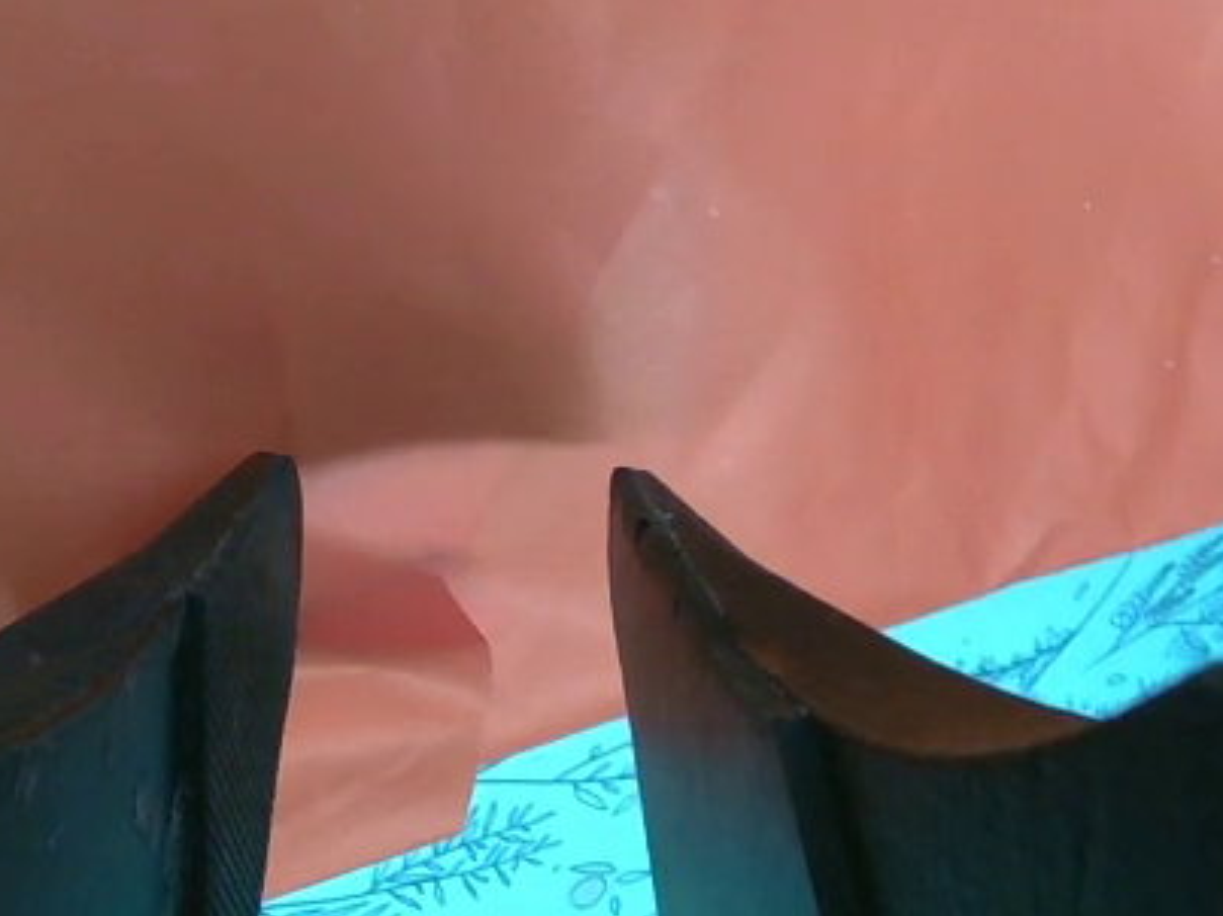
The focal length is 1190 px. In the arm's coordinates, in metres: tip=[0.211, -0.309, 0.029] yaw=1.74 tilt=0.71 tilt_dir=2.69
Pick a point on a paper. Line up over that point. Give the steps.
Paper: pixel (484, 59)
Going straight down, the gripper lands at: (406, 446)
Error right in the picture ≈ 0.012 m
Error up in the picture ≈ 0.051 m
Picture right, in the arm's axes = (cos(yaw), sin(yaw)) = (cos(1.74), sin(1.74)) = (-0.168, 0.986)
Picture up, in the arm's axes = (-sin(yaw), cos(yaw)) = (-0.986, -0.168)
Move = error right · picture right + error up · picture up = 0.012 · (-0.168, 0.986) + 0.051 · (-0.986, -0.168) = (-0.052, 0.003) m
Target = tip + move = (0.211, -0.309) + (-0.052, 0.003) = (0.159, -0.306) m
Length of the move = √((-0.052)² + 0.003²) = 0.052 m
Lined up before moving (within 0.02 m)? 0.052 ≥ 0.02, so no
